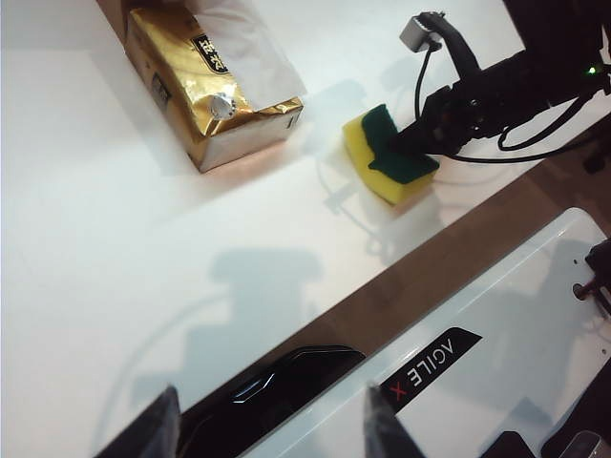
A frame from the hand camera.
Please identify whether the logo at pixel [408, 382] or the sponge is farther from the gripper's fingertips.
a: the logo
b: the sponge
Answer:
b
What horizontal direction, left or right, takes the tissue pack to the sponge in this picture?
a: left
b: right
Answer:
b
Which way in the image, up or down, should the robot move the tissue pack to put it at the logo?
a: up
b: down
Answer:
b
